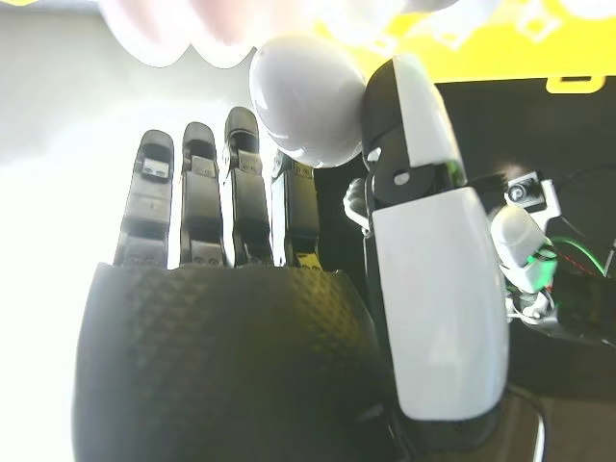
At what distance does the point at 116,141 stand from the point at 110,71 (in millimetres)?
71

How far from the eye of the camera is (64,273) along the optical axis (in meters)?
0.299

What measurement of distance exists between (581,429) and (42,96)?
1396 mm

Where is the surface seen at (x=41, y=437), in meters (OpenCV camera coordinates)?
(-0.281, 0.199, 0.299)

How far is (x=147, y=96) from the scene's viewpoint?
32.9 centimetres

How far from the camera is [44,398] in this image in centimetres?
29.7

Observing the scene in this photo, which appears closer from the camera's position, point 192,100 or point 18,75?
point 18,75

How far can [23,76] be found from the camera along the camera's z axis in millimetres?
262

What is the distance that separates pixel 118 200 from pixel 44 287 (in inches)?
4.39

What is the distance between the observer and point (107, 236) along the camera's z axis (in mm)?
321

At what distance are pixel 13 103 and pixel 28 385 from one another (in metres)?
0.271

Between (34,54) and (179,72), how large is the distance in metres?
0.136

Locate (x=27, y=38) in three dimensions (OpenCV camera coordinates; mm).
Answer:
(-261, -194, 261)

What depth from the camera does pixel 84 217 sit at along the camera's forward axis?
12.00 inches

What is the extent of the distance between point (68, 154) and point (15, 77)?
0.253 ft

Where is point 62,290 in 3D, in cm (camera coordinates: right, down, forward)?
(-25.1, 4.3, 29.9)

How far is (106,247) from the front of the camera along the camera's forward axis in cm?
32.1

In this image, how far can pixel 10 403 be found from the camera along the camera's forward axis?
278 mm

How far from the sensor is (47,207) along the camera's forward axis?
0.933ft
